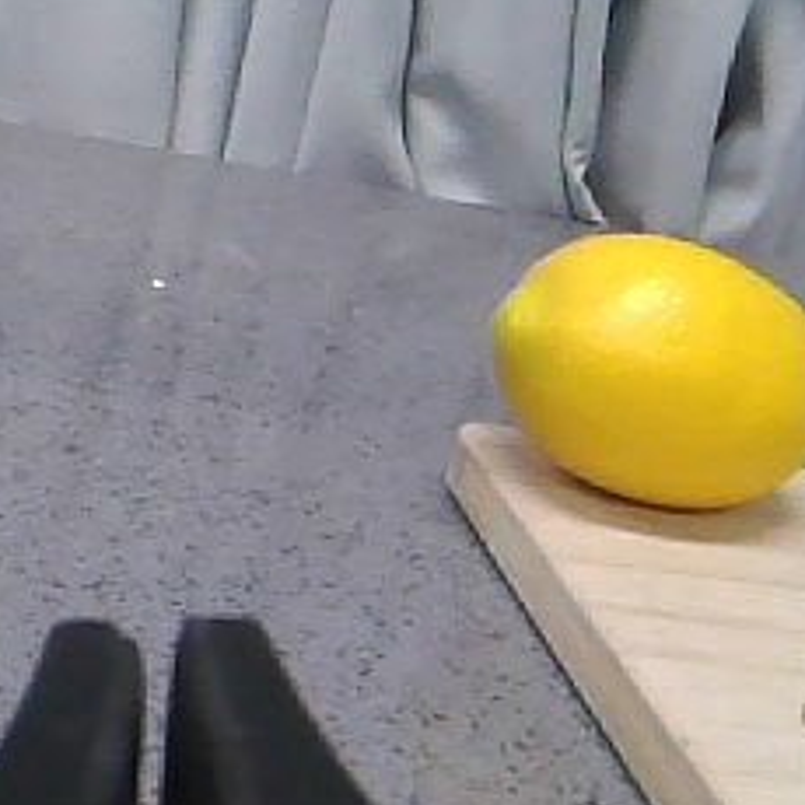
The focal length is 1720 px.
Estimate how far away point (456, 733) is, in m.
0.34
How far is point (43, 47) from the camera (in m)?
0.77
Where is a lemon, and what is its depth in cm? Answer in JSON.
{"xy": [659, 365], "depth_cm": 39.3}
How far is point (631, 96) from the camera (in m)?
0.79
